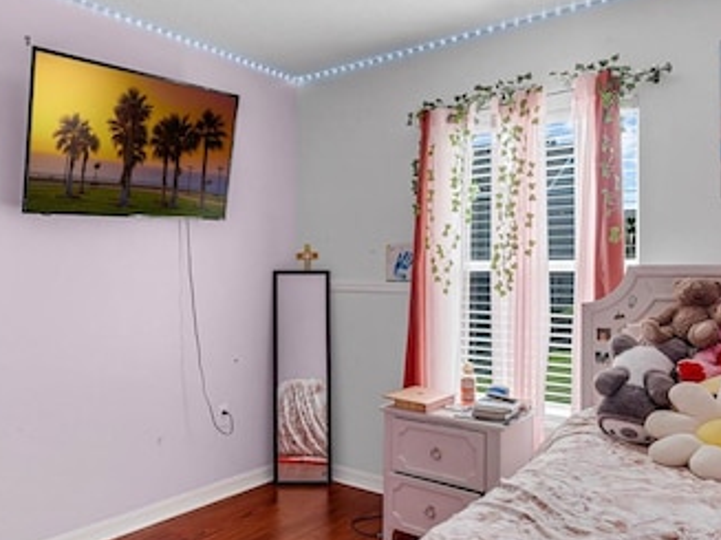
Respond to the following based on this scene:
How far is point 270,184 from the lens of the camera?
394 cm

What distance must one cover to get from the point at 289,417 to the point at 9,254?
1.96 meters

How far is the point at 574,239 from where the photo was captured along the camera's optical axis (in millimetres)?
3324

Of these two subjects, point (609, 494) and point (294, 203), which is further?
point (294, 203)

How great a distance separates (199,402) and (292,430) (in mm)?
674

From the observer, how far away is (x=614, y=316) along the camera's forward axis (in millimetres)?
3001

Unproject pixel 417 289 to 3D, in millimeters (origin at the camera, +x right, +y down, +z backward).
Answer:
(285, 111, -3605)

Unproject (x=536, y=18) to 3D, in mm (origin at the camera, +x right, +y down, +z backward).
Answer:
(830, -1236, -3342)

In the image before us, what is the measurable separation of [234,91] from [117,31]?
33.0 inches

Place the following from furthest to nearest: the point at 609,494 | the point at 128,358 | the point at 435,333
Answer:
1. the point at 435,333
2. the point at 128,358
3. the point at 609,494

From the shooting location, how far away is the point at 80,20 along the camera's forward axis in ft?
9.22

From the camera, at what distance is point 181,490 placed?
3331mm

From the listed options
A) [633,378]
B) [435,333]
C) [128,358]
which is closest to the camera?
[633,378]

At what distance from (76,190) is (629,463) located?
233 cm

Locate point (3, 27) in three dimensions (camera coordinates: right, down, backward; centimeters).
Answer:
(-153, -104, -250)

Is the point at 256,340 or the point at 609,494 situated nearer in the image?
the point at 609,494

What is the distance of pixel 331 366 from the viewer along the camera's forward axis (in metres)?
3.99

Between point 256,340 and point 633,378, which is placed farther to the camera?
point 256,340

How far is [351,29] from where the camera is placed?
11.0ft

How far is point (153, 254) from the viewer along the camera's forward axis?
3180 mm

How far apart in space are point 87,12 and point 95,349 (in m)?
1.61

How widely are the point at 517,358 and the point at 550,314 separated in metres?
0.27

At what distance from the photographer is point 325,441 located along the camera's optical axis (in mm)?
3898
